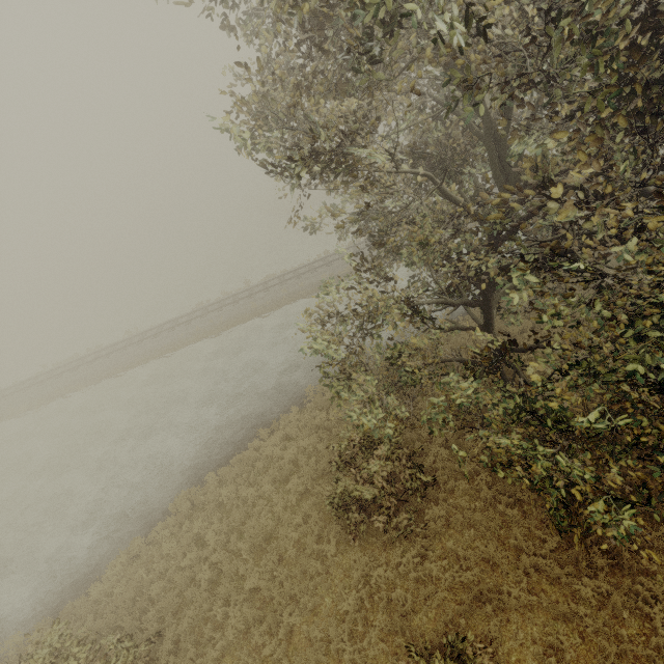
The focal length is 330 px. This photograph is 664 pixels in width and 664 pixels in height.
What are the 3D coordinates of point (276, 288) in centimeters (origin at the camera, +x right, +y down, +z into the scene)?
(-461, -357, 2755)

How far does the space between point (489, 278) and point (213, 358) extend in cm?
1903

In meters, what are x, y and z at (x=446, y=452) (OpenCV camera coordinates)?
(3.81, 4.02, 11.04)

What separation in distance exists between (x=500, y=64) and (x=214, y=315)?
25448mm

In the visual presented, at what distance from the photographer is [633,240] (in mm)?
5816

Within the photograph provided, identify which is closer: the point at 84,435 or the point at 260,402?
the point at 260,402

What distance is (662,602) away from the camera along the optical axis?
23.0 ft

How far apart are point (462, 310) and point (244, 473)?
13.4m

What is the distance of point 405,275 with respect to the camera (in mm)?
24016

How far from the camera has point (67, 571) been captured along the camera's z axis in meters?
12.7

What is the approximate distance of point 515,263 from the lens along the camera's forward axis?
26.4 feet

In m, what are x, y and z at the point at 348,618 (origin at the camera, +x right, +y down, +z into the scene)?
(0.40, 7.20, 8.34)

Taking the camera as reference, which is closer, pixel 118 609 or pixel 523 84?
pixel 523 84

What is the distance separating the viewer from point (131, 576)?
10.8 m

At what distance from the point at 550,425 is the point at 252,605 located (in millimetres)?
9435

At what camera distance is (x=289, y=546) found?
10469 millimetres

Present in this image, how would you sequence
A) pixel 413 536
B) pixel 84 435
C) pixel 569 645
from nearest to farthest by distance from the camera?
pixel 569 645 < pixel 413 536 < pixel 84 435

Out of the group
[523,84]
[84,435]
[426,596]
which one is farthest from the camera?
[84,435]

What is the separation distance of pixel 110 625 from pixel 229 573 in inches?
153

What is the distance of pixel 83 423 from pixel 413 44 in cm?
2656

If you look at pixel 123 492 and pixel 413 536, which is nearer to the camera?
pixel 413 536

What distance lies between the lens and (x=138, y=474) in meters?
15.9
